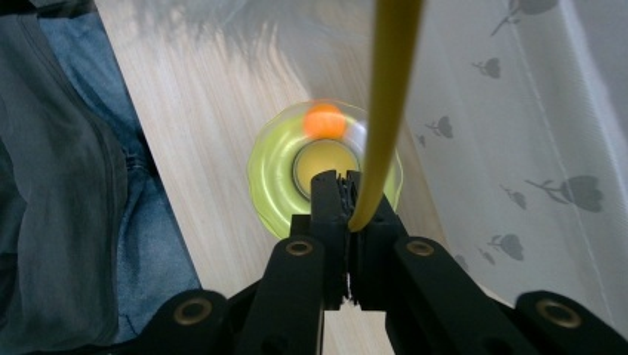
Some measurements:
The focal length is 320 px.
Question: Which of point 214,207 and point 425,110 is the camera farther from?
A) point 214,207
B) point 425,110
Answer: A)

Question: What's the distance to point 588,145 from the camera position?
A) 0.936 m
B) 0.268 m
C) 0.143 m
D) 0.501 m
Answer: C)

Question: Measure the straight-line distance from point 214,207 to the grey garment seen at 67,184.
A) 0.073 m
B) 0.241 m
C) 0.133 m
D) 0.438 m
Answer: C)

